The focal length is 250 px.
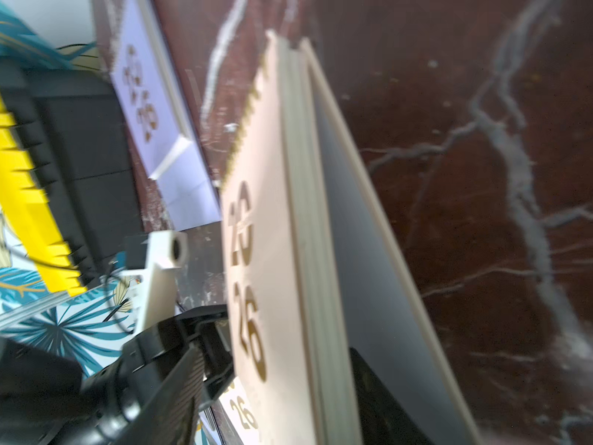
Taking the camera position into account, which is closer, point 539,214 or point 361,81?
point 539,214

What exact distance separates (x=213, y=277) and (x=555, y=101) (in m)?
0.30

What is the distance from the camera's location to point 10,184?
294mm

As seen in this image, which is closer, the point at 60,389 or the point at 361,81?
the point at 361,81

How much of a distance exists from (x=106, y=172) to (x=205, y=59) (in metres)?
0.33

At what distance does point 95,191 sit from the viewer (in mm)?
385

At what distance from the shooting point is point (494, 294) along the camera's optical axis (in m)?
0.10

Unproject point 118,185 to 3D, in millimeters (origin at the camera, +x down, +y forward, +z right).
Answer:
(-62, 412, -319)

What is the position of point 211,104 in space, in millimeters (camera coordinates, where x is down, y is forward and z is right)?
(-88, 192, -69)

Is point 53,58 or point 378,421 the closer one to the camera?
point 378,421

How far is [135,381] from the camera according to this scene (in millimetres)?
158

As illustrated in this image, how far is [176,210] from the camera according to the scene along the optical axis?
1.026ft

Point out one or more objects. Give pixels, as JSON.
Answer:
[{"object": "cover", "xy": [258, 269]}]

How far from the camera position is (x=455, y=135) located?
0.10 m

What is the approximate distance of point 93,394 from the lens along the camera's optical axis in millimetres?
180

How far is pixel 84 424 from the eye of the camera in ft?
0.57

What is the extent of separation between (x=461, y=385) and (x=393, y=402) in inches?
2.95

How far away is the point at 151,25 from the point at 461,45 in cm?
23.8
